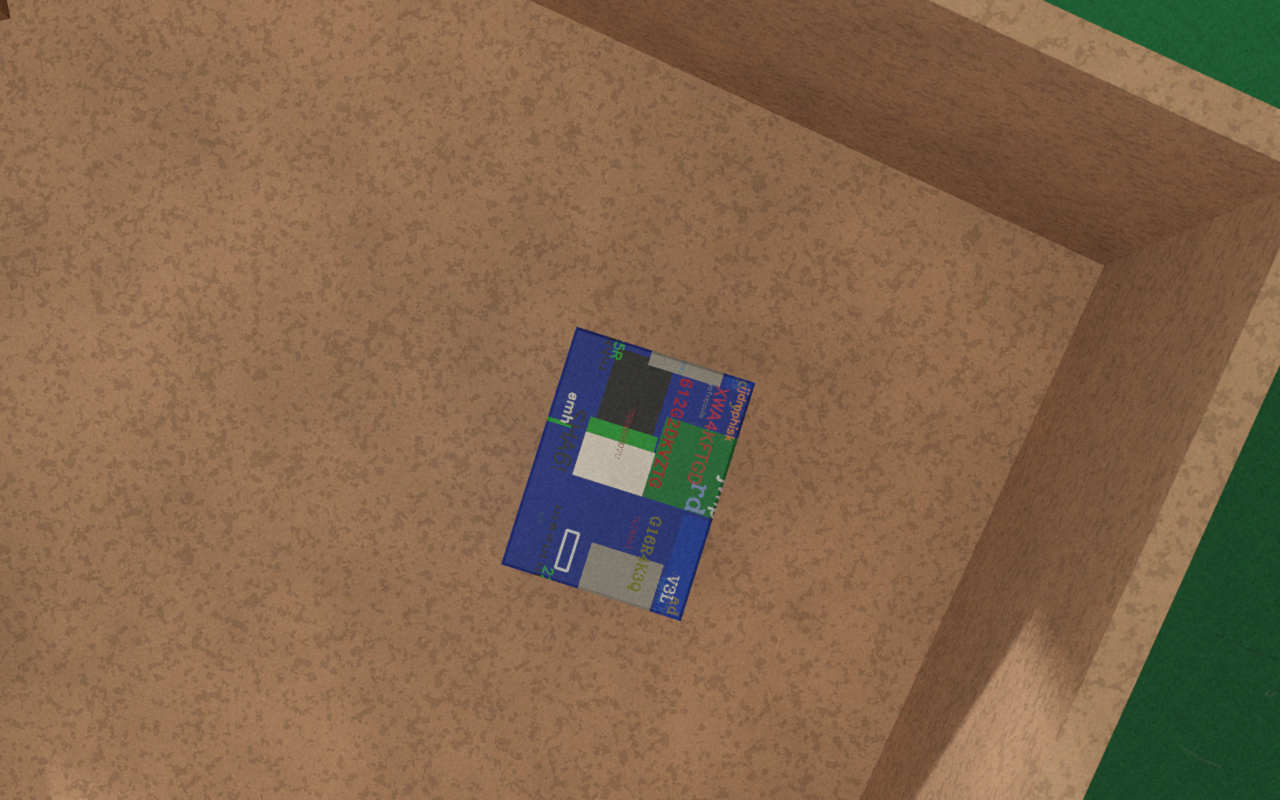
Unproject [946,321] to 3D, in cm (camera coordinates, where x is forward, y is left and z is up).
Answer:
(54.0, -9.0, 2.3)

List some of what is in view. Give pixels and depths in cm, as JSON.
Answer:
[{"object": "box", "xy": [628, 473], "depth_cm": 48.5}]

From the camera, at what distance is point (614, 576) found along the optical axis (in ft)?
1.59

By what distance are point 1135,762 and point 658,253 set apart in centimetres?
20.3

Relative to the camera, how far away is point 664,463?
1.591 feet

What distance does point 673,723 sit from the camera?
0.54m

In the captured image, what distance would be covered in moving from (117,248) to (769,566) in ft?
0.69

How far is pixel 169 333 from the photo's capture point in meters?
0.54

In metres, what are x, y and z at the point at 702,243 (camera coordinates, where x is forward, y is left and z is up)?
(0.541, -0.018, 0.046)

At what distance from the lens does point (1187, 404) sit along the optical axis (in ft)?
1.27

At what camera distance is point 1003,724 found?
0.41 meters

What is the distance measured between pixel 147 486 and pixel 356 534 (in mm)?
62

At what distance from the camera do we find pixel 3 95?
542 mm

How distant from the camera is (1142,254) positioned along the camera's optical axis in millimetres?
496

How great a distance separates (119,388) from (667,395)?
168mm
